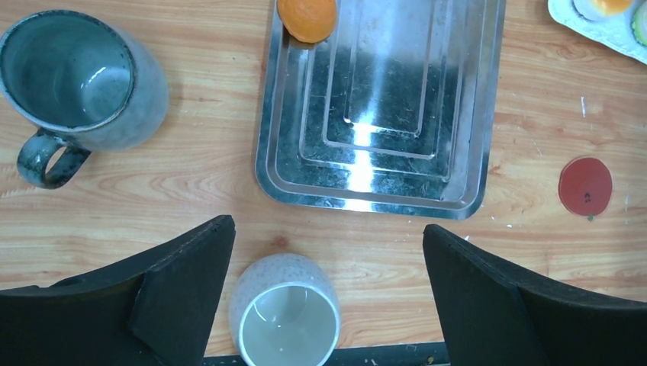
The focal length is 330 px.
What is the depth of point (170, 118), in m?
0.31
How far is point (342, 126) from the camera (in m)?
0.35
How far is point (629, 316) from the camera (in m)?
0.05
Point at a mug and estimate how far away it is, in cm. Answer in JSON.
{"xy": [284, 305], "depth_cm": 33.2}
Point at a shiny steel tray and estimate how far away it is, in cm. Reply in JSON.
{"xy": [376, 133], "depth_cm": 35.6}
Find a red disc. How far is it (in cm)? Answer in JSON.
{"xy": [585, 179], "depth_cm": 42.4}
